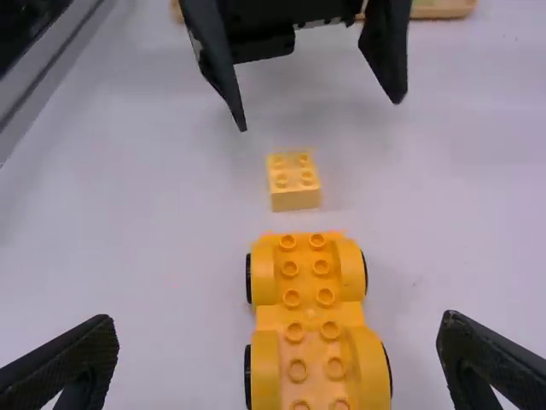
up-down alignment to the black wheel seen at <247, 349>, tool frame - down by 5 centimetres
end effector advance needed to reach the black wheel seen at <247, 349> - 3 centimetres
